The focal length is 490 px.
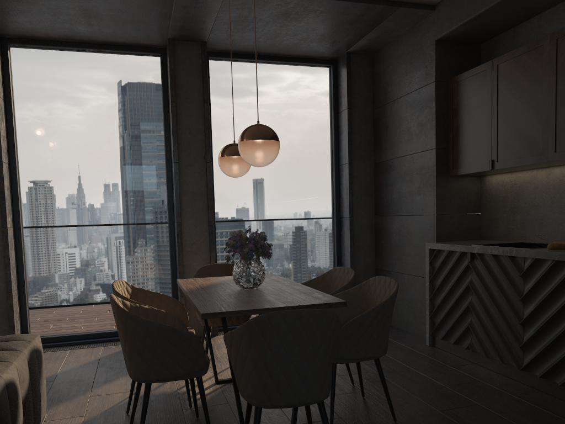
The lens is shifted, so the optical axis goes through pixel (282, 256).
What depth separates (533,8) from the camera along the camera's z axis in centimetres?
372

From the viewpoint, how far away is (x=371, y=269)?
5.64 meters

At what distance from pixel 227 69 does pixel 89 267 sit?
256 centimetres

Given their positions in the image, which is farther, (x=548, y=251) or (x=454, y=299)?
(x=454, y=299)

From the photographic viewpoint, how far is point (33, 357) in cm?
261

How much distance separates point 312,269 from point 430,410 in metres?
2.86

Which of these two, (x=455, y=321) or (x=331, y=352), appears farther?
(x=455, y=321)

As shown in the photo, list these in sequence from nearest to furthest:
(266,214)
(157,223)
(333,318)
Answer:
1. (333,318)
2. (157,223)
3. (266,214)

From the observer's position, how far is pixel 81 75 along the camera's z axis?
4.87 metres

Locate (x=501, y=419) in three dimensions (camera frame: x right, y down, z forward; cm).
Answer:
(129, 96, 286)

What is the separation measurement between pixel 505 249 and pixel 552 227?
0.64 metres

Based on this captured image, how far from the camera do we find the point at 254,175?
544 centimetres

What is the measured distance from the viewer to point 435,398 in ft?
10.6

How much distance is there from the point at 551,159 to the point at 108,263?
13.5 feet

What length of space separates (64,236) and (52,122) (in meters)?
1.13

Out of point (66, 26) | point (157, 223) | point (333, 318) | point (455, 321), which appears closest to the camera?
point (333, 318)

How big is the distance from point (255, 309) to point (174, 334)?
17.2 inches

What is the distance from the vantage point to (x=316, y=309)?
206 cm

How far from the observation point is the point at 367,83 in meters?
5.47

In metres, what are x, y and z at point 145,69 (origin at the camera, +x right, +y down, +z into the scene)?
(-1.41, -1.94, 5.04)

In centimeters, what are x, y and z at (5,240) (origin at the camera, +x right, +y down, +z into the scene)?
(-256, -15, 451)

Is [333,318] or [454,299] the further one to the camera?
[454,299]

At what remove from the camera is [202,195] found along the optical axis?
5026mm
